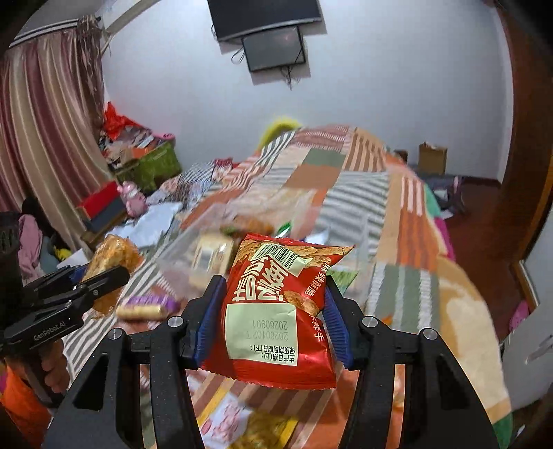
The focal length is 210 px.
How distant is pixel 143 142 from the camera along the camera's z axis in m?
1.497

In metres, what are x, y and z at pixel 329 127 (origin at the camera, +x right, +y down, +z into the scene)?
(0.207, -0.356, 0.665)

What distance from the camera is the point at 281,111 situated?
1.359m

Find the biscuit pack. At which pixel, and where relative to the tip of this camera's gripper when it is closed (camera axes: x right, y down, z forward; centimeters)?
(110, 255), offset (-14.2, -1.3, 2.0)

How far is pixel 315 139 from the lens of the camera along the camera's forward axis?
2.032ft

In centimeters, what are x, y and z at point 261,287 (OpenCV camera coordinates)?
(-0.4, 2.7, 9.8)

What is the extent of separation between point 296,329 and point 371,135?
0.813 meters

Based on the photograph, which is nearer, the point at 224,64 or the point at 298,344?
the point at 298,344

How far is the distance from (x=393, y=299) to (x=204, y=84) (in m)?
1.723

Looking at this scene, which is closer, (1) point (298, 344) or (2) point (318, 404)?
(1) point (298, 344)

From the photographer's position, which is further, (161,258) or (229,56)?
(229,56)

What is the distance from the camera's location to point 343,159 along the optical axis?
531mm

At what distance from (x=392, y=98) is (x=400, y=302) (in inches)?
58.98

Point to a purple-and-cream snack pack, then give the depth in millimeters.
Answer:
(147, 307), 257 millimeters

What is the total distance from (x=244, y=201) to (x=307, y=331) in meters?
0.375

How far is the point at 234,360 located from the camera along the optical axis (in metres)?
0.084

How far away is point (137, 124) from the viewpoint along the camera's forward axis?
1.561 meters

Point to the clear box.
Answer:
(207, 249)

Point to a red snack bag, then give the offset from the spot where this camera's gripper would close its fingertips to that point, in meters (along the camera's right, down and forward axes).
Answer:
(276, 311), offset (0.002, -0.001, -0.041)

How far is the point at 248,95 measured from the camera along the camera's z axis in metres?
1.318

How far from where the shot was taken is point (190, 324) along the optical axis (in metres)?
0.075
